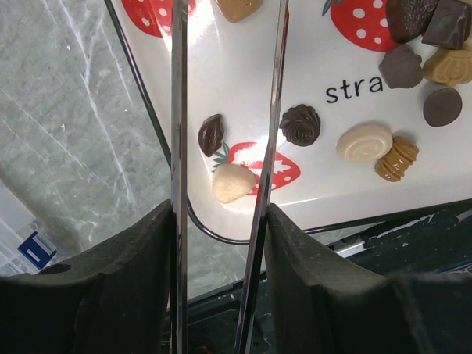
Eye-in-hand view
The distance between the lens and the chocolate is 23.7cm.
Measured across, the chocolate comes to 3.9cm.
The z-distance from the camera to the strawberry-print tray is 25.3cm.
